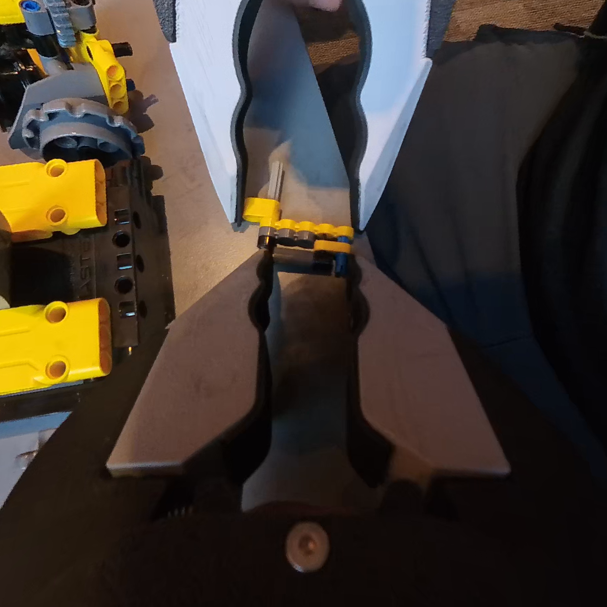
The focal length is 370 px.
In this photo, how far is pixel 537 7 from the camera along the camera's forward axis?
3.275 ft

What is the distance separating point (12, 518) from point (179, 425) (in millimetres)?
27

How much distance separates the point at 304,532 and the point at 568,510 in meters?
0.041

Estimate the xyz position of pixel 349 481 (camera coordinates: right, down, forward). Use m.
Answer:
(0.018, 0.065, 0.137)

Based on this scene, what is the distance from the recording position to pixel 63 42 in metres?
0.137

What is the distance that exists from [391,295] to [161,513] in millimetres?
75

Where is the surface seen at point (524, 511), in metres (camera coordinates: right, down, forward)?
(0.035, 0.032, 0.058)

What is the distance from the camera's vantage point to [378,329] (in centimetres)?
9.4

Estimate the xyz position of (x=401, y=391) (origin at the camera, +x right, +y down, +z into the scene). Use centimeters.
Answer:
(2.1, 1.8, 7.8)

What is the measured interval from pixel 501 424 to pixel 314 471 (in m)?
0.085

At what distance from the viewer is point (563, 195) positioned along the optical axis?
21.2 centimetres

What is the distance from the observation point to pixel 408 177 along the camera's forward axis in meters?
0.267

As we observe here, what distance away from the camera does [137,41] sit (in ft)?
0.580

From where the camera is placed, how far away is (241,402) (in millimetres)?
76

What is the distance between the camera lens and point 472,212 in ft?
0.847

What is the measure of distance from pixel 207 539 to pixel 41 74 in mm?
180

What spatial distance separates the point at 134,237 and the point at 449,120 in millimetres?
249

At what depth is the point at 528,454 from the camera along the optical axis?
6.5 centimetres
